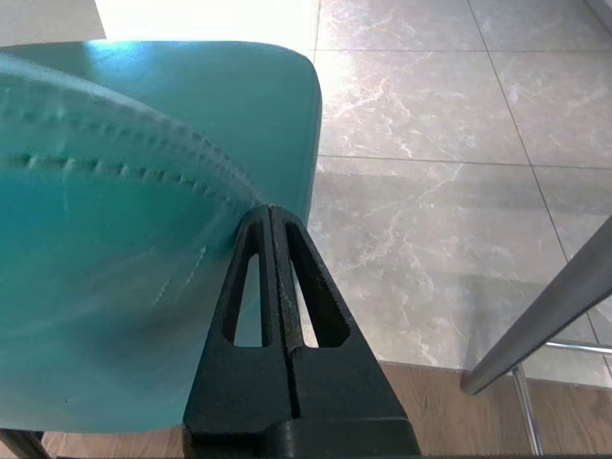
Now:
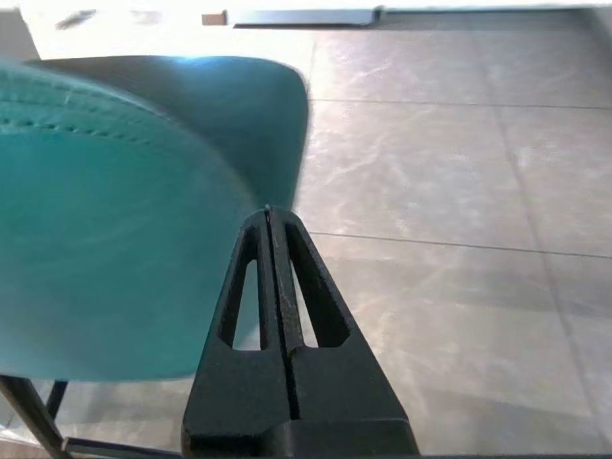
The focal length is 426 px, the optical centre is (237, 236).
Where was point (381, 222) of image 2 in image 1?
[388, 147]
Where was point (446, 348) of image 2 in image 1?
[449, 240]
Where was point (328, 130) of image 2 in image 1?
[335, 74]
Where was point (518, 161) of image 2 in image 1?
[509, 95]
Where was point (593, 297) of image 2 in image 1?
[574, 198]
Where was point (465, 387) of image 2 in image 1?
[466, 268]
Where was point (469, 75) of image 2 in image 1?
[463, 27]
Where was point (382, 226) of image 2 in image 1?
[389, 149]
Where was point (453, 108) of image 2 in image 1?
[449, 54]
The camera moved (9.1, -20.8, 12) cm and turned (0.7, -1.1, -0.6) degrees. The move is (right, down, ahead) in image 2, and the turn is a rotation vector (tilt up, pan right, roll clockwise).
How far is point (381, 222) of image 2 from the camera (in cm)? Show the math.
Same point in image 1: (388, 147)
Lens distortion: small
Without the rotation = (388, 147) rotated by (-0.7, 1.1, 0.6) degrees = (398, 153)
Parallax in y = 153 - 222 = -69 px
Pixels from centre = 153 - 236 = -83 px
Depth = (focal length · move down - pixels from centre · move ahead) / parallax = (426 · (-20.8) - (-83) · 12) / (-69) = (-8860.8 - (-996)) / (-69) = -7864.8 / (-69) = 114.0 cm
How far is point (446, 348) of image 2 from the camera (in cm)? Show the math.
Same point in image 1: (449, 240)
Lens distortion: small
Without the rotation = (449, 240) rotated by (-0.7, 1.1, 0.6) degrees = (459, 248)
Parallax in y = 248 - 348 = -100 px
Pixels from centre = 248 - 236 = 12 px
Depth = (focal length · move down - pixels from centre · move ahead) / parallax = (426 · (-20.8) - 12 · 12) / (-100) = (-8860.8 - 144) / (-100) = -9004.8 / (-100) = 90.0 cm
